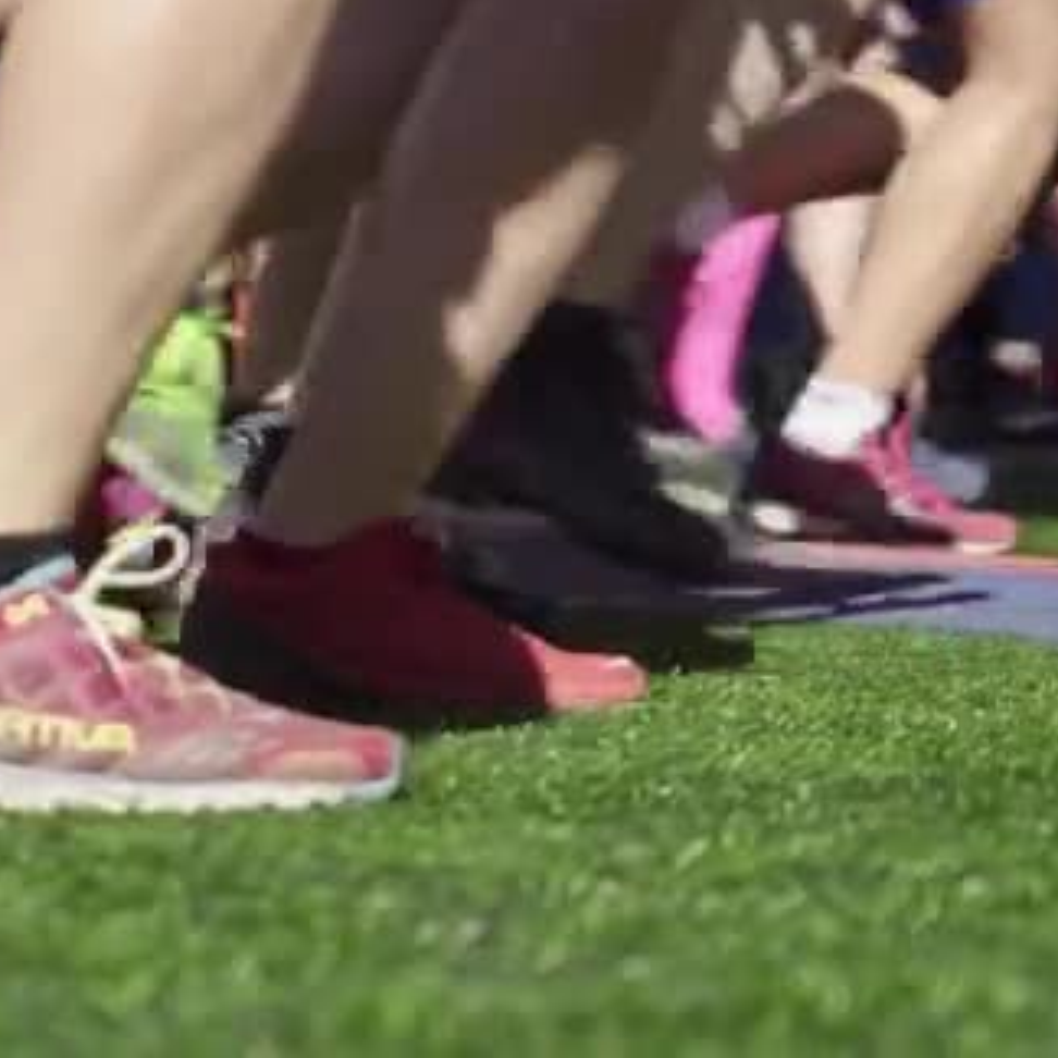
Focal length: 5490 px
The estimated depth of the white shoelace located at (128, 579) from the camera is 2.55 meters.
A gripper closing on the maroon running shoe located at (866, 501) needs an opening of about 0.10 meters.
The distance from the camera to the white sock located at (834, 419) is 4.54 meters.
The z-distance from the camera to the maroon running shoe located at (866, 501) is 4.74 meters.
